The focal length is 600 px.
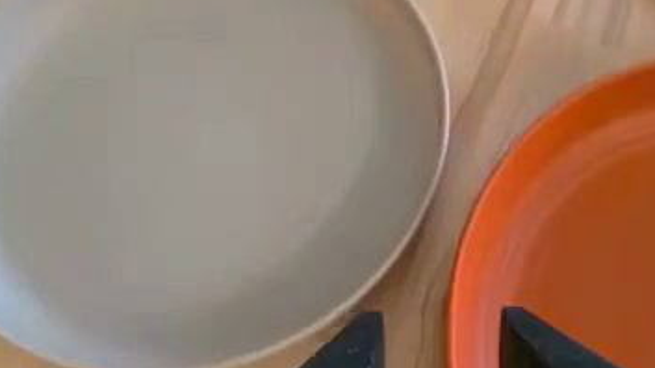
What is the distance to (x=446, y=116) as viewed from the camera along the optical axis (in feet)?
0.701

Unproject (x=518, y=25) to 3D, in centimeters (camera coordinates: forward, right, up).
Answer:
(24.8, 7.9, 6.5)

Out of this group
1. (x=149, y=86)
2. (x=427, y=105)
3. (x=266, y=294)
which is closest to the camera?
(x=266, y=294)

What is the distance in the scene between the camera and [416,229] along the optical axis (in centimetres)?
21.5

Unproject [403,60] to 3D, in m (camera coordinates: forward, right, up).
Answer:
(0.243, 0.031, 0.049)

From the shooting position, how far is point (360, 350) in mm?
84

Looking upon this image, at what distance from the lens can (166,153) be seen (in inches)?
9.31

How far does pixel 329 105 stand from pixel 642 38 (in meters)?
0.130

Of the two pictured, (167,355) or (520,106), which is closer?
(167,355)

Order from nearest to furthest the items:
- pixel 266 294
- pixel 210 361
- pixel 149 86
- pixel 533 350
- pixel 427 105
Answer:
pixel 533 350 → pixel 210 361 → pixel 266 294 → pixel 427 105 → pixel 149 86

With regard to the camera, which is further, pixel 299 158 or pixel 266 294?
pixel 299 158

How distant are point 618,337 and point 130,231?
0.174 meters

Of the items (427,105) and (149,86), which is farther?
(149,86)

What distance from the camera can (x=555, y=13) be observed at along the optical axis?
9.76 inches

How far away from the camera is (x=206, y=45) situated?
257 mm

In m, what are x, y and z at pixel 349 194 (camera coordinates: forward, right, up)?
(0.220, 0.009, -0.004)

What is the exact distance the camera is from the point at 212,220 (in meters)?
0.223

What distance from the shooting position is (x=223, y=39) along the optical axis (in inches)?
10.12

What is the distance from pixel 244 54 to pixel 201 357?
0.406ft

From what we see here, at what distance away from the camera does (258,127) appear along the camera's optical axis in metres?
0.237

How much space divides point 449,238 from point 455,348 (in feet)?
0.163

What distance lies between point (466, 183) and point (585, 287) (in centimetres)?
5.6

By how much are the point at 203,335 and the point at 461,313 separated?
0.279ft
